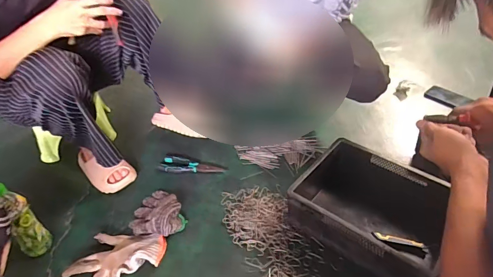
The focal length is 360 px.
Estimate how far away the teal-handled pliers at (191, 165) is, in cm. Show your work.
Edge pixels: (157, 167), (225, 168)
Actual size parallel to the image plane ≈ 19.6 cm
Size in pixels = √((225 - 157)² + (168 - 167)²) = 68 px
Depth = focal length · actual size / size in pixels = 360 · 19.6 / 68 = 103.8 cm
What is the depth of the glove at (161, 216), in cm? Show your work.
Edge pixels: (129, 222), (187, 222)
Actual size parallel to the image plane ≈ 14.3 cm
Size in pixels = 187 - 129 = 58 px
Depth = focal length · actual size / size in pixels = 360 · 14.3 / 58 = 88.8 cm
